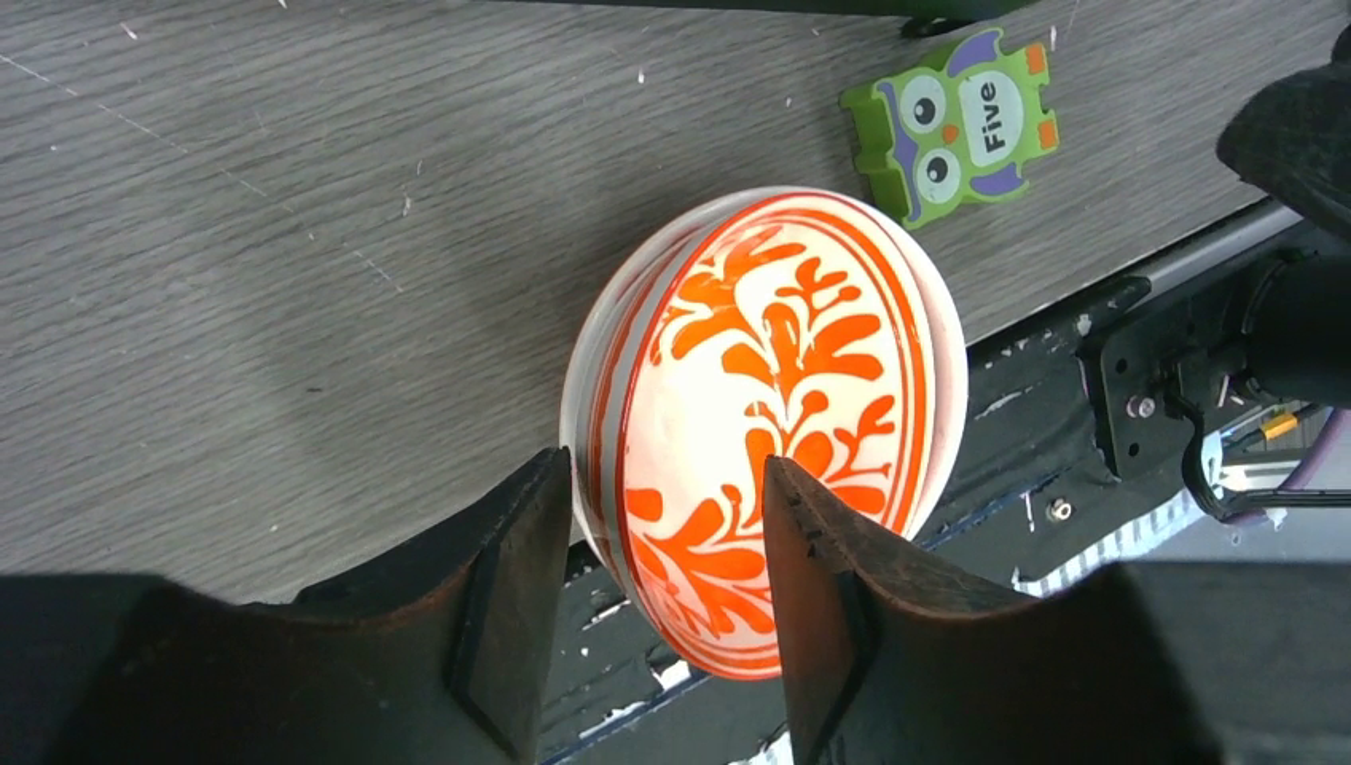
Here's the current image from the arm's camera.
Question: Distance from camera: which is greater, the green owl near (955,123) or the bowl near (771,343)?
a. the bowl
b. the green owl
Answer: b.

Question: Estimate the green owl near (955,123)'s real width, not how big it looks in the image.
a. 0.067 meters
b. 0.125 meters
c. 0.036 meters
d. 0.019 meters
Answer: a.

